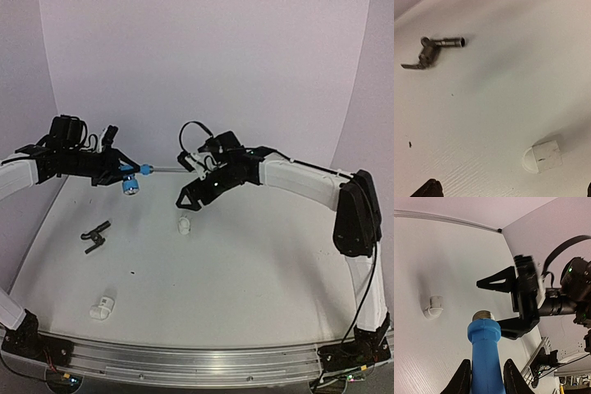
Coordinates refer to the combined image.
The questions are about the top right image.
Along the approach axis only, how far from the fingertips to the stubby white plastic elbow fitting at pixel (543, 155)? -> About 93 mm along the axis.
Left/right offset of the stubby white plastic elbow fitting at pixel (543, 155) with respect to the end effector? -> 25 mm right.
